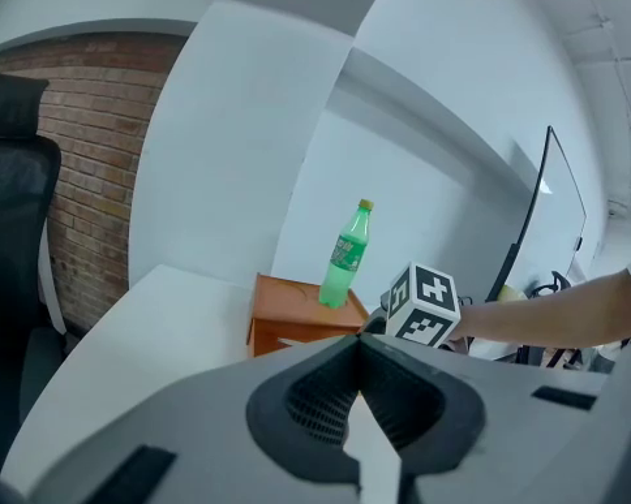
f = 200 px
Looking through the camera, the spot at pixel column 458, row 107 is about 17.9 in away.
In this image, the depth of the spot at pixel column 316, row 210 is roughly 26.6 in.
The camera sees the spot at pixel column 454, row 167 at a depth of 26.8 in.
